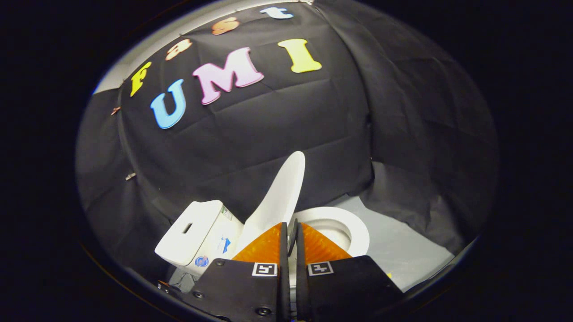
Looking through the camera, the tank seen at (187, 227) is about 38.4 centimetres away.
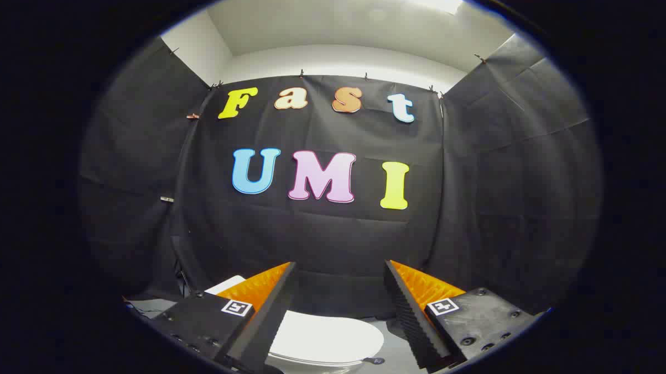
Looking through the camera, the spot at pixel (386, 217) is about 92.7 centimetres away.
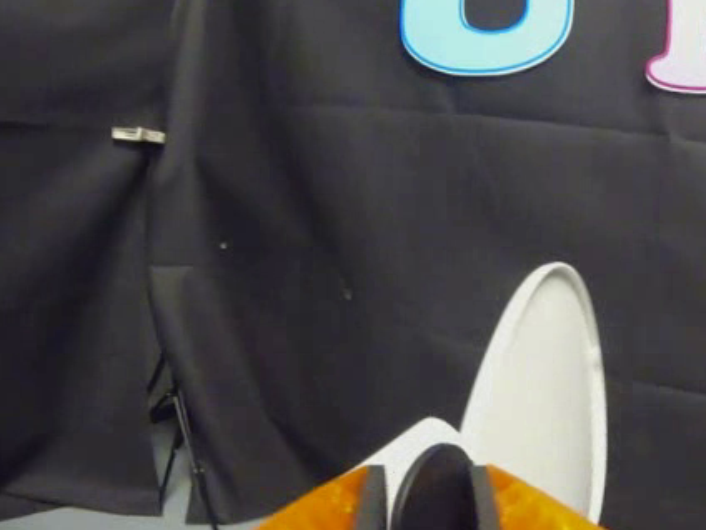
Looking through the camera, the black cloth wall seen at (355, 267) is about 92.0 centimetres away.
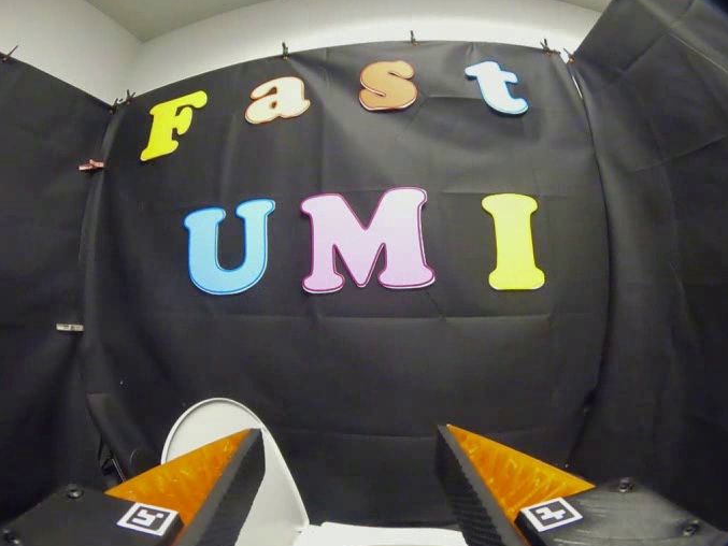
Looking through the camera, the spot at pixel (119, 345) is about 104.0 centimetres away.
